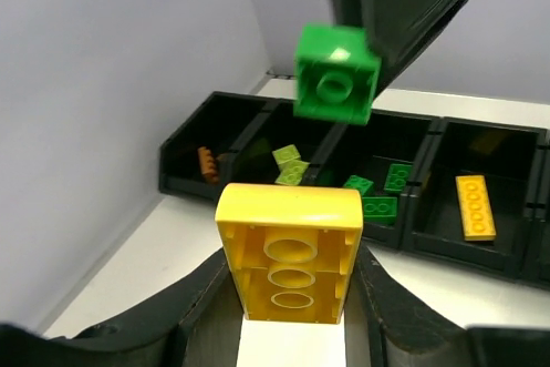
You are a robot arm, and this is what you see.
In the OpenGL convention, where the camera looks down the negative z axis, which object has a z value nearer to zero, the green brick at (336, 70) or the yellow brick at (477, 216)?
A. the green brick B. the yellow brick
A.
Does the green brick at (336, 70) fail to be farther from the camera than the yellow brick at (477, 216)?
A. no B. yes
B.
If this image were projected onto a thin screen and watched from in front of the screen, would the green brick at (336, 70) appear to the left or right of the yellow brick at (477, 216)?
A. left B. right
A.
Tap the yellow brick at (477, 216) on its left side, camera view. Does the yellow brick at (477, 216) end up farther or closer, relative to the green brick at (336, 70)?
A. farther B. closer
A.
